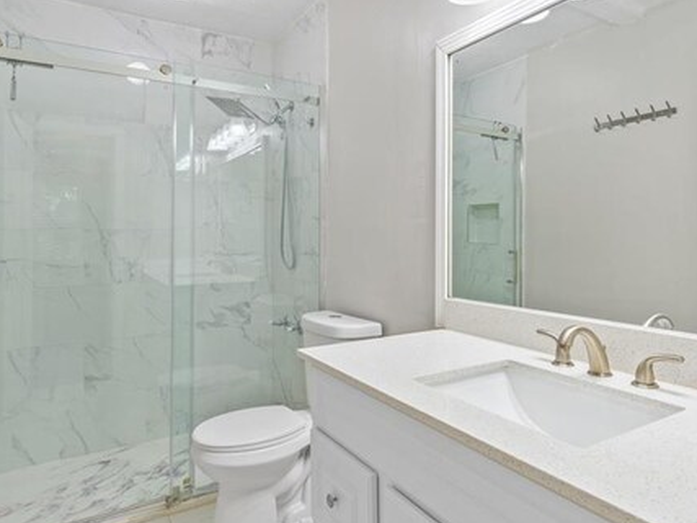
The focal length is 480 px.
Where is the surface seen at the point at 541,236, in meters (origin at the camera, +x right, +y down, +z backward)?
(0.54, -0.07, -1.31)

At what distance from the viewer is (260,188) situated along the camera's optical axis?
2.39m

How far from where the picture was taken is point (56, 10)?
247 cm

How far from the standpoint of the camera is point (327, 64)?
2358mm

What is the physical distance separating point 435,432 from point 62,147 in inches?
85.9

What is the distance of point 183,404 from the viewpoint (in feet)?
7.27

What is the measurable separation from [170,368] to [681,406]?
6.56 feet

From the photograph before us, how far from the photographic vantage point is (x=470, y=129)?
1502 millimetres

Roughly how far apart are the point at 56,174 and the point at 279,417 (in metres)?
1.47

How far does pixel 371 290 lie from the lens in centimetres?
202

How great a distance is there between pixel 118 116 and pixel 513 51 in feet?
6.03

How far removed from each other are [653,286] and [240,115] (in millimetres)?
1892

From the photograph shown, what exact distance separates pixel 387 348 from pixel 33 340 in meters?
1.81

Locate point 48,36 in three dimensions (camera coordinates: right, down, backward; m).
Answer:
(-1.48, -1.12, -2.47)

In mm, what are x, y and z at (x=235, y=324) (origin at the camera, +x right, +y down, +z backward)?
(-524, 293, -2352)

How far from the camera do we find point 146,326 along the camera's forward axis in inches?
94.7

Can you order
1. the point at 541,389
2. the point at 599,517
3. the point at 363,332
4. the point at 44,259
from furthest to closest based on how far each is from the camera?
the point at 44,259, the point at 363,332, the point at 541,389, the point at 599,517

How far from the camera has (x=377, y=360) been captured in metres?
1.16

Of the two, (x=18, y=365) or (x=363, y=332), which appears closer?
(x=363, y=332)

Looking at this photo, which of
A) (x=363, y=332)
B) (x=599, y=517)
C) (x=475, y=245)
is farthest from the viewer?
(x=363, y=332)

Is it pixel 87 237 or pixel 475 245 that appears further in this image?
pixel 87 237

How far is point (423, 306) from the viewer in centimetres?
170
